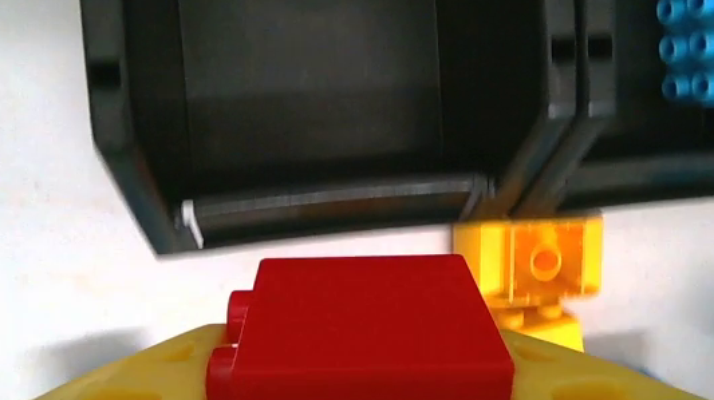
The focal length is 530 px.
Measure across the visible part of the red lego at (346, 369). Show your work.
True size: about 4.1 cm
Opposite edges: (208, 369), (512, 369)
Apparent size = 512 - 208 = 304 px
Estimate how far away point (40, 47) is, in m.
0.186
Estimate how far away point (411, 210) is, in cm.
17.6
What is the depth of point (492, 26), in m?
0.163
